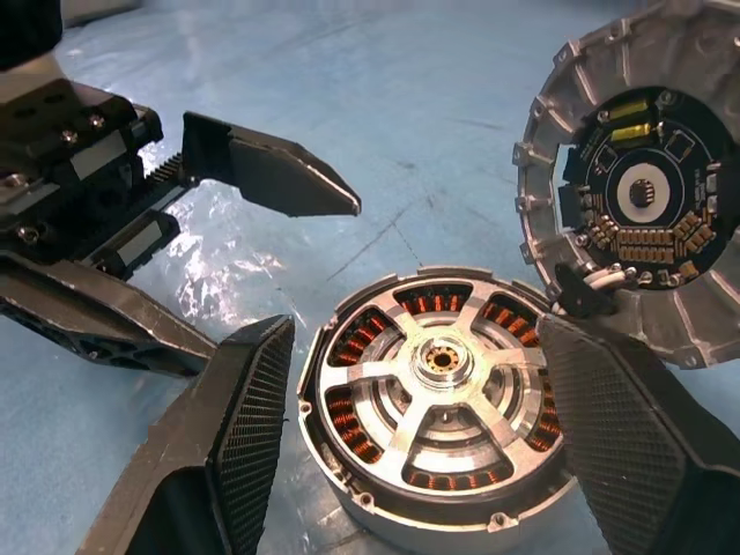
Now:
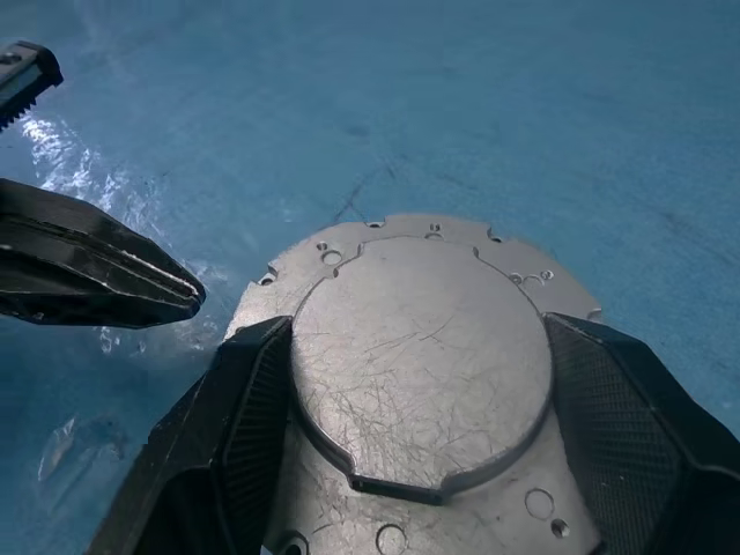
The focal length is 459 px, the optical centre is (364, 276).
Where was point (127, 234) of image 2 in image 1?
moved
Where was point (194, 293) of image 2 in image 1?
moved
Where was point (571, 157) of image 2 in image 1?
hidden
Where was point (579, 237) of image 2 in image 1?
hidden
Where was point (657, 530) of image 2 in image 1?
on the gripper
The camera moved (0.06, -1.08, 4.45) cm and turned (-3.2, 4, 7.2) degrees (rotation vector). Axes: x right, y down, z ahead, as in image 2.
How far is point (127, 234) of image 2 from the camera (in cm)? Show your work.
Same point in image 1: it moved, so can't triangulate
Estimated depth ≈ 12.5 cm
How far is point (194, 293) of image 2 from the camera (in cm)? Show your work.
Same point in image 1: it moved, so can't triangulate
Estimated depth ≈ 12.5 cm
